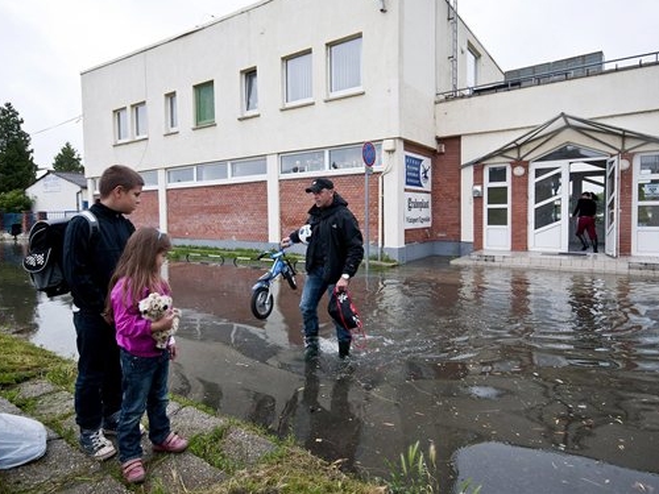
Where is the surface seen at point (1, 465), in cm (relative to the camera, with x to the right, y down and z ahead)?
(-183, 123, 262)

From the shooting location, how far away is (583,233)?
13.8 m

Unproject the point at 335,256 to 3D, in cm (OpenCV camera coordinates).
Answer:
(6, 10, 491)

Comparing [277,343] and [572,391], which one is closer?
[572,391]

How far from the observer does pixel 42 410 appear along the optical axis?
352 cm

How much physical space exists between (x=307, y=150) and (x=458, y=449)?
1206cm

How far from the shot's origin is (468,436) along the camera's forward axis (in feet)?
10.9

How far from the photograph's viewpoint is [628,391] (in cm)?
408

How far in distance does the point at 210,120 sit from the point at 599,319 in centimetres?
1443

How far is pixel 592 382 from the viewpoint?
14.1 feet

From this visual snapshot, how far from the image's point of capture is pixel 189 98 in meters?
17.6

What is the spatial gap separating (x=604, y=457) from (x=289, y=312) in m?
5.01

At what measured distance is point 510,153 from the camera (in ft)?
44.3

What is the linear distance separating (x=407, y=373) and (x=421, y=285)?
5225 millimetres

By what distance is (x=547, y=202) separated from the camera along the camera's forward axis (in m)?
13.2

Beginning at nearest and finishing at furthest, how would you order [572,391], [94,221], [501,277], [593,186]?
[94,221] → [572,391] → [501,277] → [593,186]

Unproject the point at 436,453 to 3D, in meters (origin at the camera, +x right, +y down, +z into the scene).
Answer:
(0.68, 1.32, 3.07)

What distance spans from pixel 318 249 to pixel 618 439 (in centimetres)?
299

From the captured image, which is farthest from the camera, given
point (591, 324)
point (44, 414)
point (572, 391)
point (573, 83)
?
point (573, 83)

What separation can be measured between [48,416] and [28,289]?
7759mm

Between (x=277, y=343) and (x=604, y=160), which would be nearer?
(x=277, y=343)

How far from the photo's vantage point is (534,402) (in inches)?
153

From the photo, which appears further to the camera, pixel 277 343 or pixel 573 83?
pixel 573 83
